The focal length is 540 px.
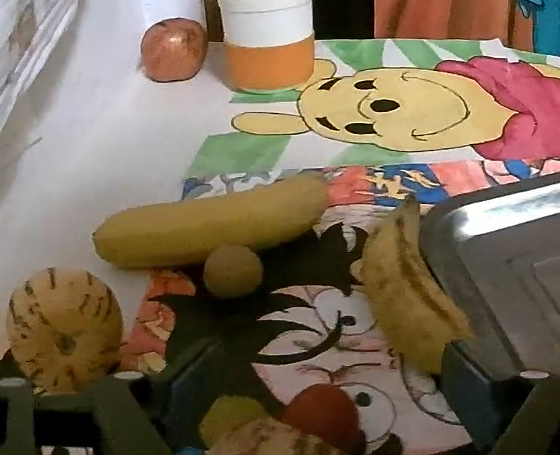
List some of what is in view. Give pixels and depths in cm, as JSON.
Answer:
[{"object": "jar", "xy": [265, 27], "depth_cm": 42.6}, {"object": "red fruit", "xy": [324, 415], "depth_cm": 18.1}]

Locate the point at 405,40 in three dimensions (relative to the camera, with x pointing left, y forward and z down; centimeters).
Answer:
(-12.7, 51.8, -19.3)

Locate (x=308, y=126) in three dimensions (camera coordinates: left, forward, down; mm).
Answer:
(-22, 411, -78)

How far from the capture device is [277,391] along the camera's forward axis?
0.217 meters

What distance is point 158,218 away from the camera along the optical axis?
27.4 cm

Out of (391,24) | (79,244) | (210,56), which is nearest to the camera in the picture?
(79,244)

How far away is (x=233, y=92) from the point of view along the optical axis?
1.568 feet

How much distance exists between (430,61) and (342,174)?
223mm

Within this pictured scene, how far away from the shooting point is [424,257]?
26.3cm

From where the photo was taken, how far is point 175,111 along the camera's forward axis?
45.3 cm

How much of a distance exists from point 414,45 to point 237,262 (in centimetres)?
35.8

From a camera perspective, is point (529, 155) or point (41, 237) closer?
point (41, 237)

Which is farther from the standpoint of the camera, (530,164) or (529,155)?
(529,155)

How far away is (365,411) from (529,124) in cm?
29.0

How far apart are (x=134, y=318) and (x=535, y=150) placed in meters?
0.290

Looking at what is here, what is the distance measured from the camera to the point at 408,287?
221mm

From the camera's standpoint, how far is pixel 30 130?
1.203 ft

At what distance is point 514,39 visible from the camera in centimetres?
70.6
